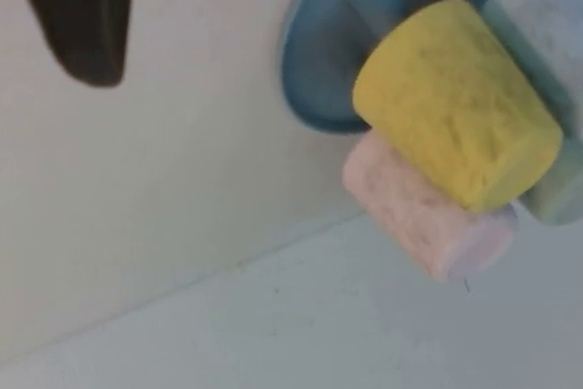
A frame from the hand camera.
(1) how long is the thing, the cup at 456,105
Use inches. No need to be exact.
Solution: 4 in.
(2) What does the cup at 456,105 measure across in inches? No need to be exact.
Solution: 3 in.
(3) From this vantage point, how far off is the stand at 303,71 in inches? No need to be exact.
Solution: 18 in.
